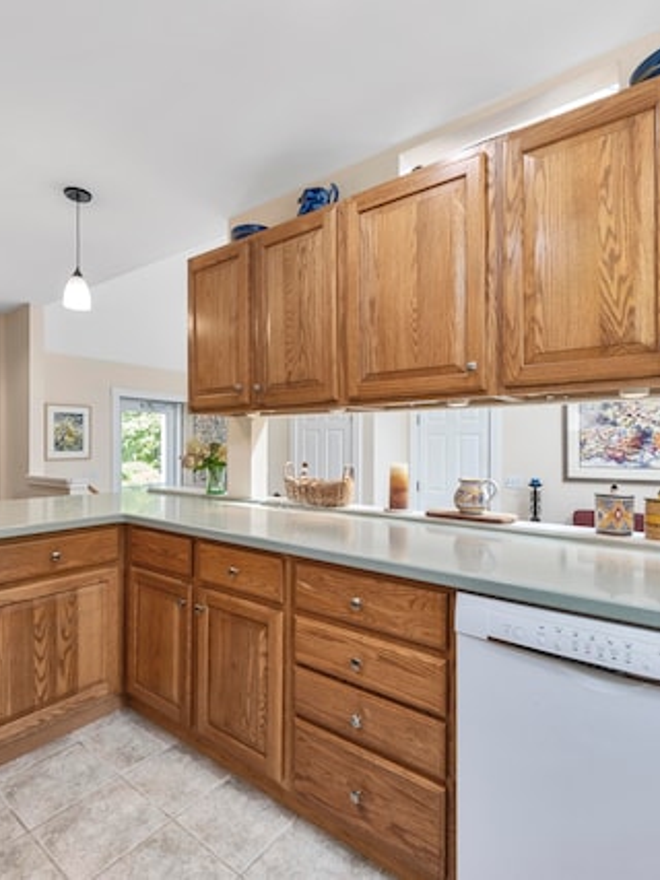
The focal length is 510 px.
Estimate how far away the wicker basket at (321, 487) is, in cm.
231.1
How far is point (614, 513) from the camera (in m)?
1.58
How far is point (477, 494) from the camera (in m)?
1.93
